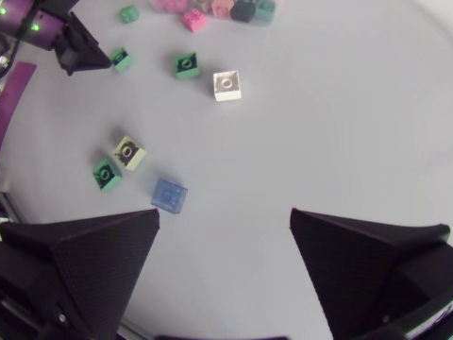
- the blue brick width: 36 millimeters
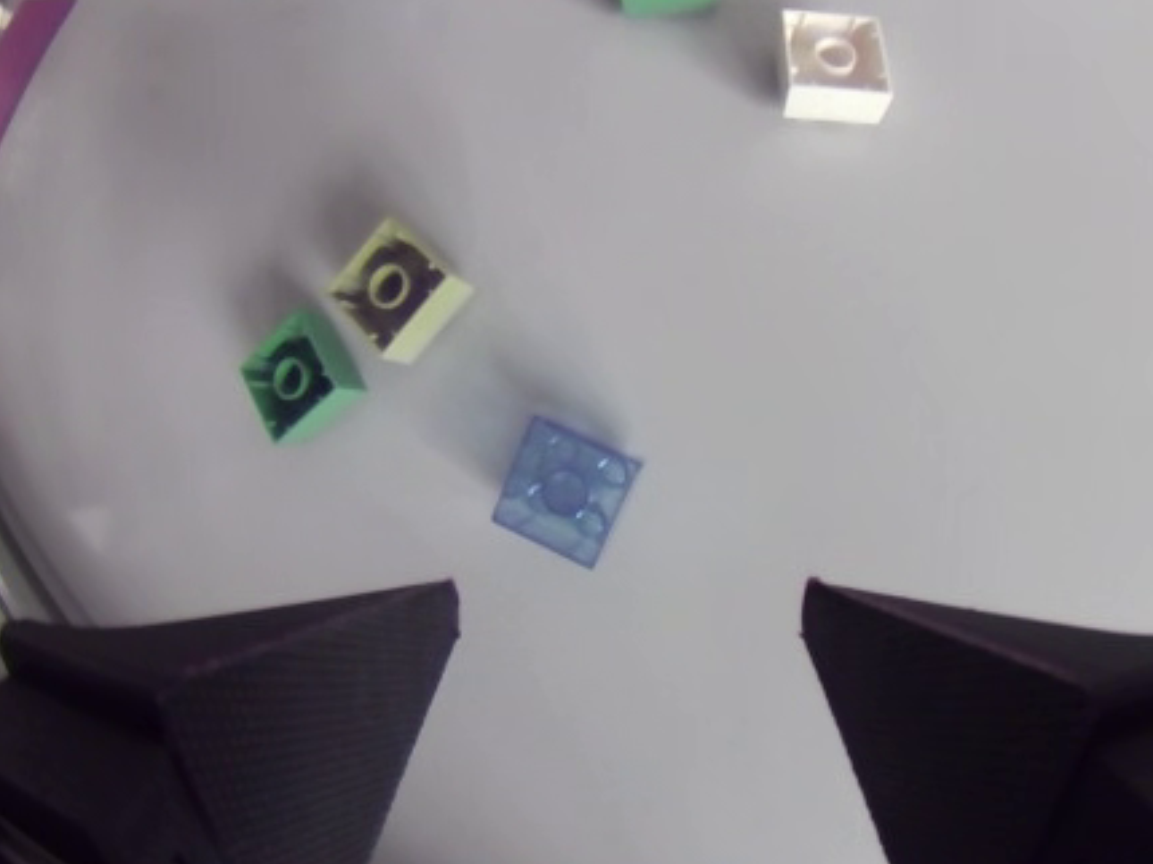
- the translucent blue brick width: 31 millimeters
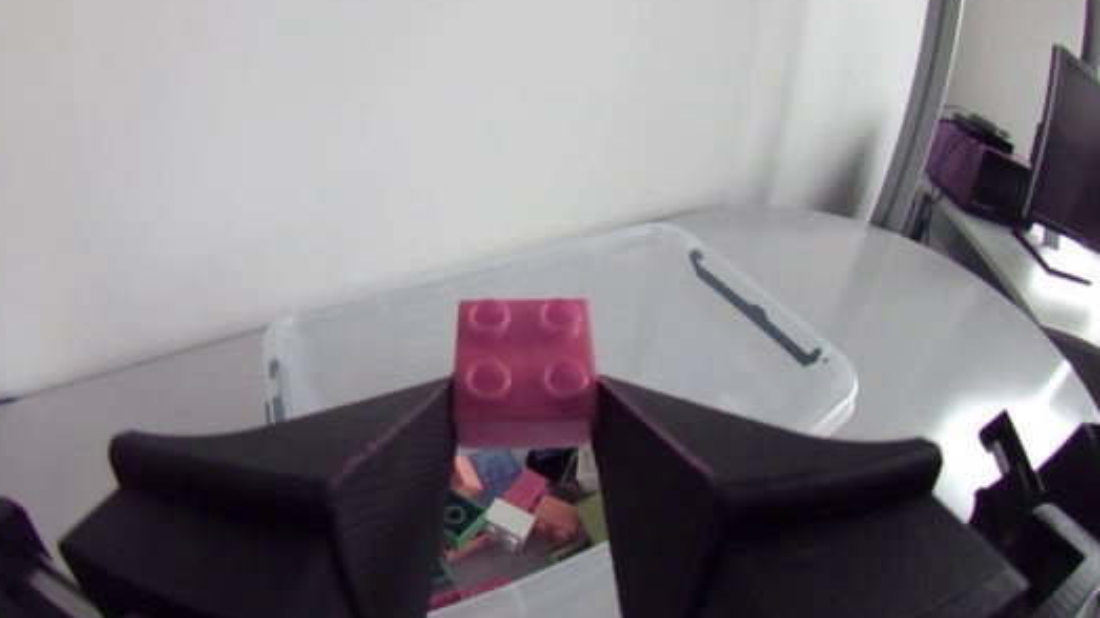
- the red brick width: 31 millimeters
